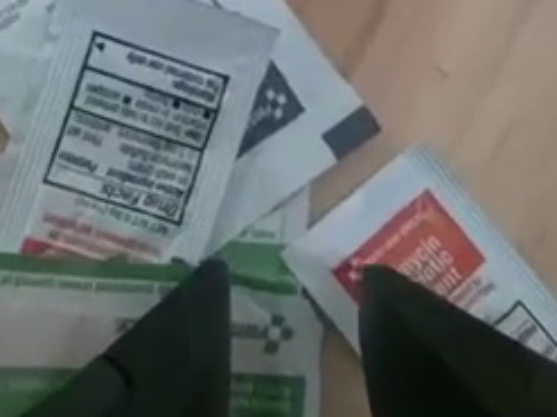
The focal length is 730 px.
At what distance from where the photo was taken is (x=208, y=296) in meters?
0.093

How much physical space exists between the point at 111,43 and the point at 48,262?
35mm

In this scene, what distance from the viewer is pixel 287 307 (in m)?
0.114

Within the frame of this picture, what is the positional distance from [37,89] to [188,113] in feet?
0.077

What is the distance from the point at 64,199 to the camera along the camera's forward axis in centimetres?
10.8

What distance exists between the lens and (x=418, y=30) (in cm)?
12.7

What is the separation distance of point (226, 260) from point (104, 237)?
1.9 cm

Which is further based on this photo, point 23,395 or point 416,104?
point 416,104

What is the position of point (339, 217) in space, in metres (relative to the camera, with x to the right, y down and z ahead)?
(0.009, 0.001, 0.118)

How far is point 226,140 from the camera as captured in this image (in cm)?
11.5

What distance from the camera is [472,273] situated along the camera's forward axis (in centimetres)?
12.1

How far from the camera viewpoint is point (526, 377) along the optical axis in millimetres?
73

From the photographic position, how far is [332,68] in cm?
12.1

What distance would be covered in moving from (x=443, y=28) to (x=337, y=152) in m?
0.031

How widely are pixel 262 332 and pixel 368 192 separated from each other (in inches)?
1.10

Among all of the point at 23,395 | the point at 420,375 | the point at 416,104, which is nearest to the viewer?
the point at 420,375

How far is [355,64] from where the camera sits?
0.405ft

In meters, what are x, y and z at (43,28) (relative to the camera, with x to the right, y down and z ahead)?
(-0.037, -0.028, 0.110)

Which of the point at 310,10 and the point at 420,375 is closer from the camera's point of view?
the point at 420,375

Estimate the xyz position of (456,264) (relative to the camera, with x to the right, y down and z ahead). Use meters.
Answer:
(0.028, 0.009, 0.121)

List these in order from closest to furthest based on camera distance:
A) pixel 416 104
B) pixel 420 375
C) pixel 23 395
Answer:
1. pixel 420 375
2. pixel 23 395
3. pixel 416 104

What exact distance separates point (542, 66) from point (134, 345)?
90 mm

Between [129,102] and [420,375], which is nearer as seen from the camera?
[420,375]
